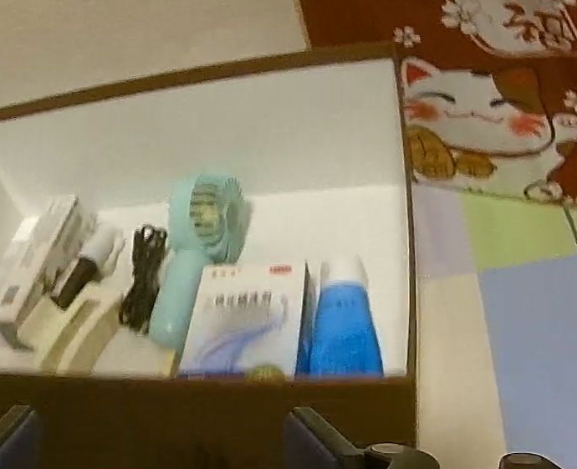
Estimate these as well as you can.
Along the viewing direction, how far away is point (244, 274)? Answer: Depth: 14.5 inches.
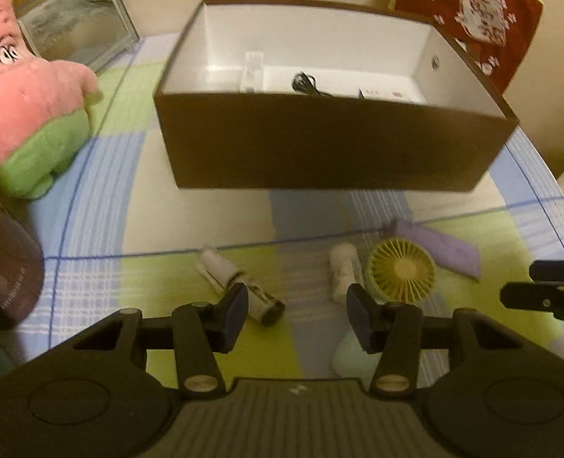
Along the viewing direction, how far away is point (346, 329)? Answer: Depth: 10.3 inches.
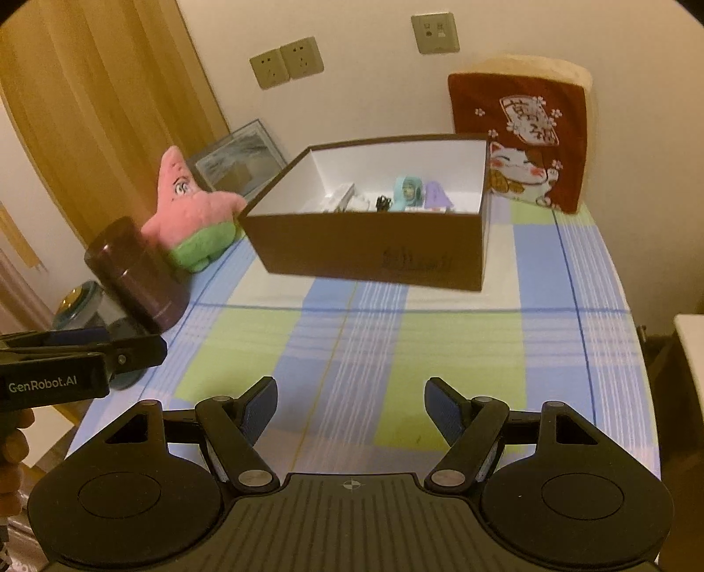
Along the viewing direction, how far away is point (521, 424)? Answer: Depth: 3.2 inches.
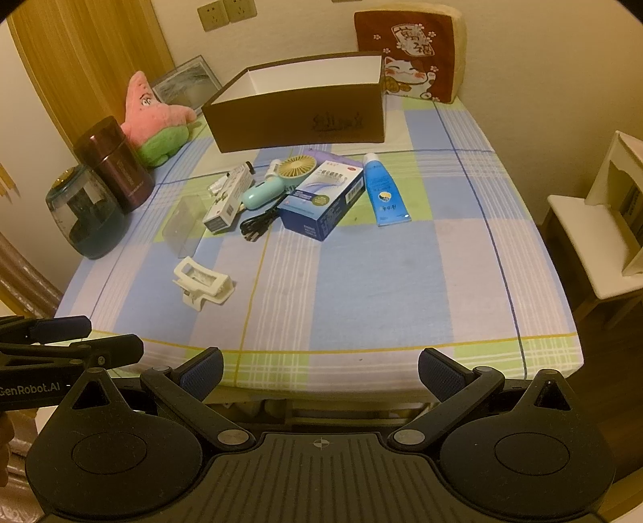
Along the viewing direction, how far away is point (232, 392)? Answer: Depth: 11.8 inches.
